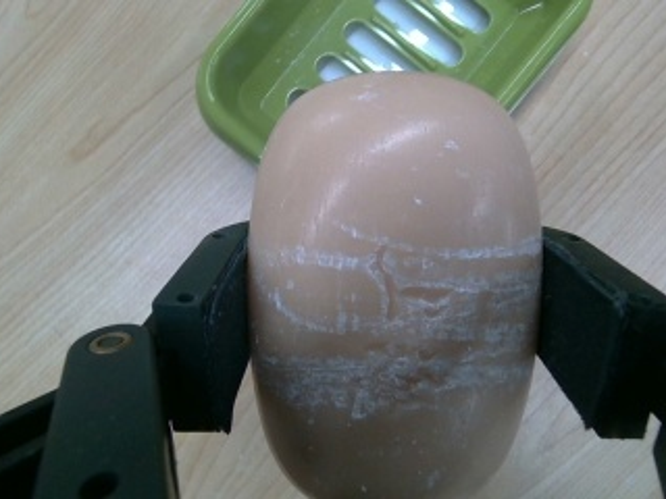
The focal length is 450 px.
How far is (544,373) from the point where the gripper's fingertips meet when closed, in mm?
111

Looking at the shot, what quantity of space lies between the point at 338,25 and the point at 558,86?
0.09m

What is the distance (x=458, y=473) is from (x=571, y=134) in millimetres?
155

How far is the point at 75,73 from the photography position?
187mm

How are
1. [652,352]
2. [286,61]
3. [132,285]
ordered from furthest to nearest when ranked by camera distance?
1. [132,285]
2. [286,61]
3. [652,352]

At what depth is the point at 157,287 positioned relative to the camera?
0.19 meters

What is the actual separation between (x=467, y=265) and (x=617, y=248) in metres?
0.15

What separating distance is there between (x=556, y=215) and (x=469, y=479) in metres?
0.14

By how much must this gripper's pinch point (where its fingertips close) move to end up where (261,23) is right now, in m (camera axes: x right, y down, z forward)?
(-0.036, -0.083, 0.038)

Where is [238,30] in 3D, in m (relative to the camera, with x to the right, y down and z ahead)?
(-0.031, -0.071, 0.147)

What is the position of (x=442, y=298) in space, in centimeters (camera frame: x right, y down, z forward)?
(1.7, 0.7, 6.8)

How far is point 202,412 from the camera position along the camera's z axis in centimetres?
7.0

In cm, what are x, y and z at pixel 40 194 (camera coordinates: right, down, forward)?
(-12.1, -2.3, 18.9)

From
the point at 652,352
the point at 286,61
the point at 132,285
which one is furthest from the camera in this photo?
the point at 132,285

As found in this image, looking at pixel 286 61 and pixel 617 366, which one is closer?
pixel 617 366

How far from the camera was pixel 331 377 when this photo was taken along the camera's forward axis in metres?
0.07

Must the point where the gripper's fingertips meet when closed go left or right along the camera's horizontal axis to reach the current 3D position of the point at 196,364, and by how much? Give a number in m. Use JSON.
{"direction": "left", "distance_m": 0.032}

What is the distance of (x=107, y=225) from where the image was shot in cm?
18.8

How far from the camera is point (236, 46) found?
15.0 cm

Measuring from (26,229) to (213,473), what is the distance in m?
0.13

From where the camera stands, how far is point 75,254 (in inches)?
7.44

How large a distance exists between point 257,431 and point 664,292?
0.18 m

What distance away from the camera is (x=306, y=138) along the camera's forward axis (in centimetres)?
7.0

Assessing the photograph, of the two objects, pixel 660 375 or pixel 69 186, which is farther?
pixel 69 186

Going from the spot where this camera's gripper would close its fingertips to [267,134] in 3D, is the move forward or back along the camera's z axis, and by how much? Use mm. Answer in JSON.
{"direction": "forward", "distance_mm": 49}

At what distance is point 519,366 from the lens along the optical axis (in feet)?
0.25

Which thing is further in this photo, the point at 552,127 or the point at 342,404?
the point at 552,127
